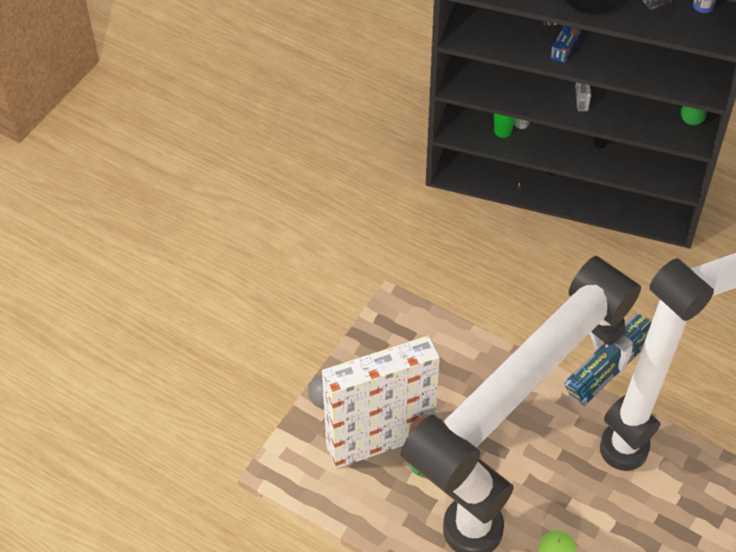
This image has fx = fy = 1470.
Looking through the camera, the surface at (497,54) is about 3.80m away.
The estimated depth of the surface at (590,363) from the camera is 2.75m.
The box at (378,399) appears at a camera distance of 2.63m.
The depth of the surface at (496,513) is 2.58m.
From the surface at (650,386) to the box at (378,399) it is 0.48m.
In camera coordinates, the surface at (339,466) has a depth of 2.78m.
